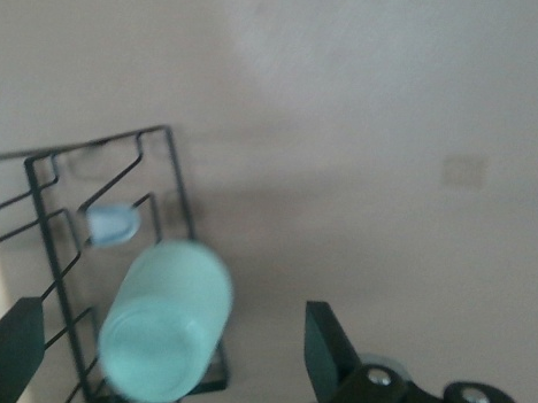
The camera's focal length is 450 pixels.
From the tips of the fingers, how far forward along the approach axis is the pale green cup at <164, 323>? 0.052 metres
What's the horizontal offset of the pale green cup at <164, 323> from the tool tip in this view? Left by 0.010 metres
